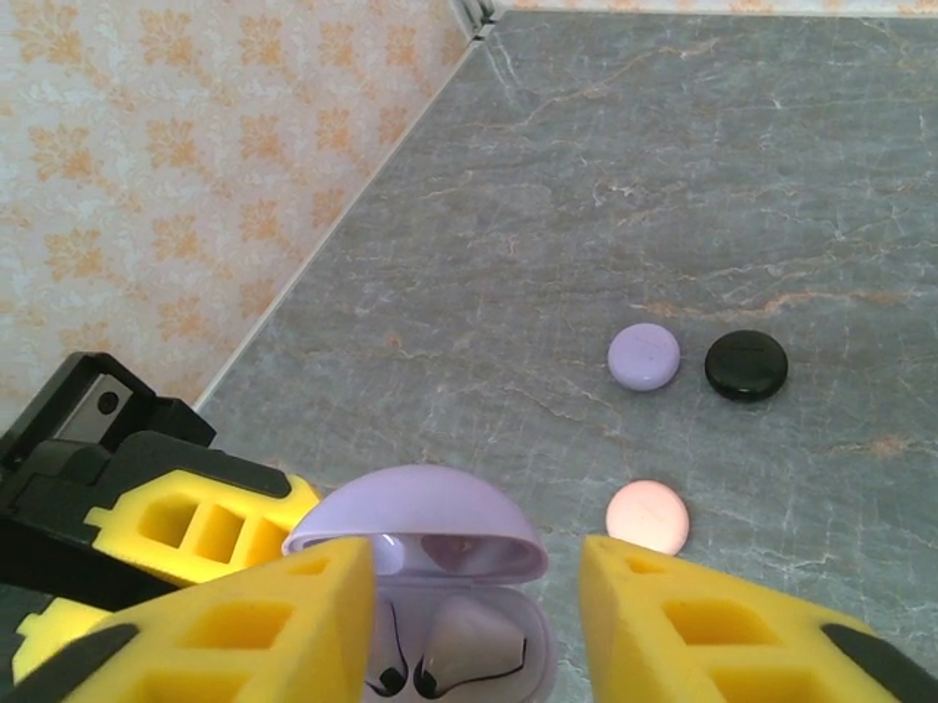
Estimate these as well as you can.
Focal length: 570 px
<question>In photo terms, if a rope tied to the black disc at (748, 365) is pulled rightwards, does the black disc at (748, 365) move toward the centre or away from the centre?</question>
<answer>Away from the centre</answer>
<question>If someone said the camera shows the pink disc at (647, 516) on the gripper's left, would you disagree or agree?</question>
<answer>Disagree</answer>
